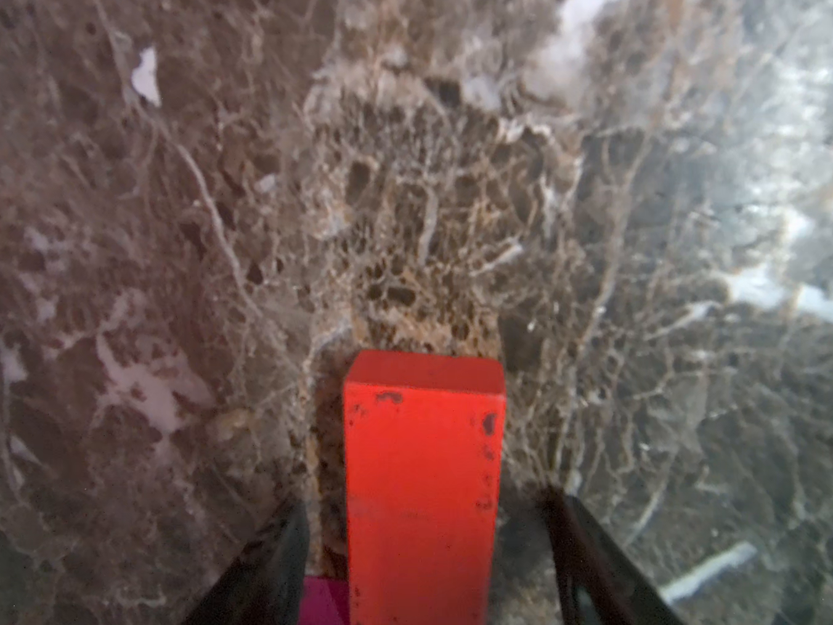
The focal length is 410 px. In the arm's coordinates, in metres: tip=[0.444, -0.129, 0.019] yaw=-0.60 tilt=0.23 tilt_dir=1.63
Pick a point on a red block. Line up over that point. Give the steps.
Red block: pixel (422, 502)
Spot straight below the gripper: (427, 519)
Gap right in the picture ≈ 0.001 m
Gap up in the picture ≈ 0.016 m
Picture right, in the arm's axes = (cos(yaw), sin(yaw)) = (cos(-0.60), sin(-0.60)) = (0.825, -0.565)
Picture up, in the arm's axes = (-sin(yaw), cos(yaw)) = (0.565, 0.825)
Move = gap right · picture right + gap up · picture up = 0.001 · (0.825, -0.565) + 0.016 · (0.565, 0.825) = (0.010, 0.013) m
Target = tip + move = (0.444, -0.129) + (0.010, 0.013) = (0.454, -0.116) m
Distance to move = √(0.010² + 0.013²) = 0.016 m
Already lined up (within 0.02 m)? 0.016 < 0.02, so yes
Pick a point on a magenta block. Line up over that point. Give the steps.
Magenta block: pixel (319, 618)
Spot straight below the gripper: (427, 519)
Gap right in the picture ≈ -0.025 m
Gap up in the picture ≈ -0.024 m
Picture right, in the arm's axes = (cos(yaw), sin(yaw)) = (cos(-0.60), sin(-0.60)) = (0.825, -0.565)
Picture up, in the arm's axes = (-sin(yaw), cos(yaw)) = (0.565, 0.825)
Move = gap right · picture right + gap up · picture up = -0.025 · (0.825, -0.565) + (-0.024) · (0.565, 0.825) = (-0.034, -0.006) m
Target = tip + move = (0.444, -0.129) + (-0.034, -0.006) = (0.410, -0.135) m
Distance to move = √((-0.034)² + (-0.006)²) = 0.035 m
Already lined up (within 0.02 m)? 0.035 ≥ 0.02, so no
